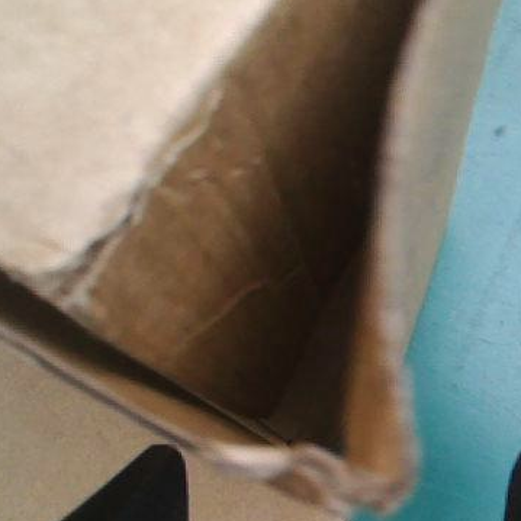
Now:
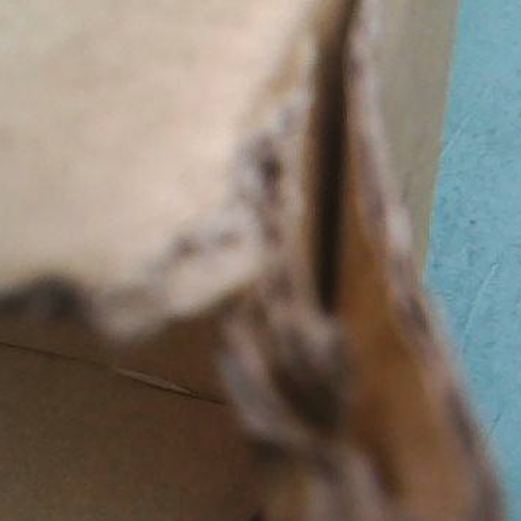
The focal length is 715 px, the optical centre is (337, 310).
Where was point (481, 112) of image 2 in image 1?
out of view
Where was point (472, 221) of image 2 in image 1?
out of view
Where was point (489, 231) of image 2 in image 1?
out of view
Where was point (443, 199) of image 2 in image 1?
out of view
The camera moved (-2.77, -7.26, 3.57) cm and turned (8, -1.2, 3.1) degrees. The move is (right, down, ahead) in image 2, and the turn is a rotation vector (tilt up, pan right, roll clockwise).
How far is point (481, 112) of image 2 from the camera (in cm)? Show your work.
Same point in image 1: out of view, so can't triangulate
Depth ≈ 26.9 cm
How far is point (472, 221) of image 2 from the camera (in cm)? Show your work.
Same point in image 1: out of view, so can't triangulate
Depth ≈ 25.9 cm
